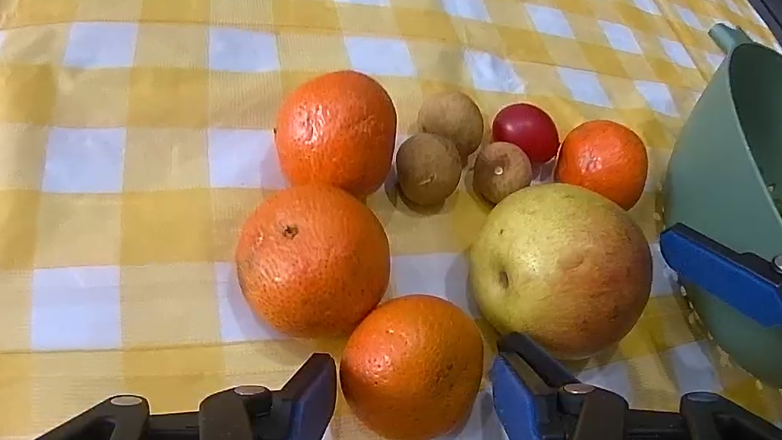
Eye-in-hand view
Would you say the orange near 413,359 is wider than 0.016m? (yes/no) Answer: Yes.
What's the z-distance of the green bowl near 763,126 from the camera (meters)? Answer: Roughly 0.301m from the viewpoint.
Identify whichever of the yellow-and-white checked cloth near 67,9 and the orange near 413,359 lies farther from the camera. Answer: That would be the yellow-and-white checked cloth.
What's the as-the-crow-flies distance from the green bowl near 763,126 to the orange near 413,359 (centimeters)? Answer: 28.4cm
